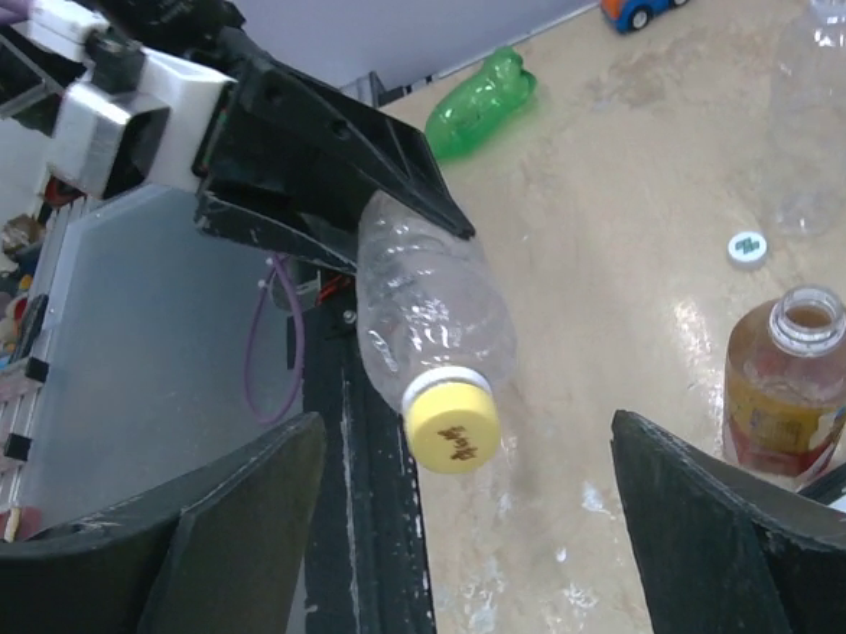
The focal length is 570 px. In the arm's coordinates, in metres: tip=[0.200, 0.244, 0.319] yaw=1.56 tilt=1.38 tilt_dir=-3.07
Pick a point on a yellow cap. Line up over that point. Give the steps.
Yellow cap: at (452, 419)
Spot straight below the gripper: (627, 569)
Offset right in the picture ≈ -0.012 m
Offset up in the picture ≈ 0.009 m
Picture right, in the arm's axes = (cos(yaw), sin(yaw)) = (cos(1.56), sin(1.56)) = (0.011, 1.000)
Picture up, in the arm's axes = (-sin(yaw), cos(yaw)) = (-1.000, 0.011)
Move = offset right * picture right + offset up * picture up = -0.012 * (0.011, 1.000) + 0.009 * (-1.000, 0.011) = (-0.009, -0.012) m
Goal = tip + move = (0.200, 0.244) + (-0.009, -0.012) = (0.191, 0.232) m
Distance to move = sqrt((-0.009)^2 + (-0.012)^2) = 0.015 m
Lined up before the move (within 0.02 m)? 0.015 < 0.02, so yes
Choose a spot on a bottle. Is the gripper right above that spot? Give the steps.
Bottle: at (436, 332)
Spot straight below the gripper: (627, 569)
Offset right in the picture ≈ -0.020 m
Offset up in the picture ≈ 0.045 m
Picture right, in the arm's axes = (cos(yaw), sin(yaw)) = (cos(1.56), sin(1.56)) = (0.011, 1.000)
Picture up, in the arm's axes = (-sin(yaw), cos(yaw)) = (-1.000, 0.011)
Move = offset right * picture right + offset up * picture up = -0.020 * (0.011, 1.000) + 0.045 * (-1.000, 0.011) = (-0.045, -0.020) m
Goal = tip + move = (0.200, 0.244) + (-0.045, -0.020) = (0.155, 0.224) m
Distance to move = sqrt((-0.045)^2 + (-0.020)^2) = 0.049 m
Lined up (within 0.02 m)? 0.049 >= 0.02, so no
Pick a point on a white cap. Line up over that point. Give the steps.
White cap: at (747, 249)
Spot straight below the gripper: (627, 569)
Offset right in the picture ≈ 0.125 m
Offset up in the picture ≈ 0.235 m
Picture right, in the arm's axes = (cos(yaw), sin(yaw)) = (cos(1.56), sin(1.56)) = (0.011, 1.000)
Picture up, in the arm's axes = (-sin(yaw), cos(yaw)) = (-1.000, 0.011)
Move = offset right * picture right + offset up * picture up = 0.125 * (0.011, 1.000) + 0.235 * (-1.000, 0.011) = (-0.234, 0.128) m
Goal = tip + move = (0.200, 0.244) + (-0.234, 0.128) = (-0.034, 0.372) m
Distance to move = sqrt((-0.234)^2 + 0.128^2) = 0.267 m
Lined up before the move (within 0.02 m)? 0.267 >= 0.02, so no
